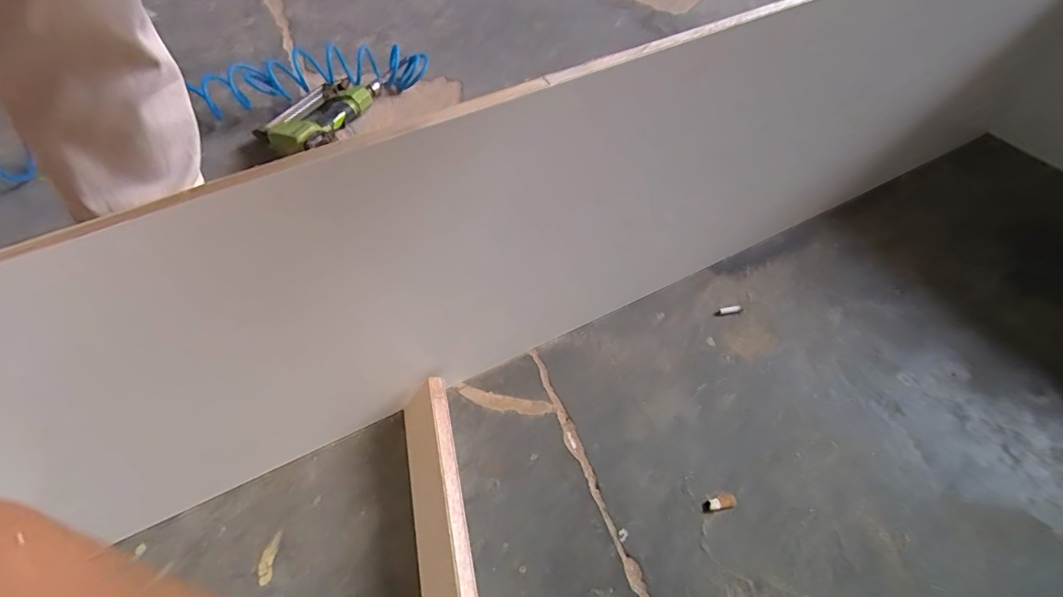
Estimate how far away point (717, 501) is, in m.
0.477
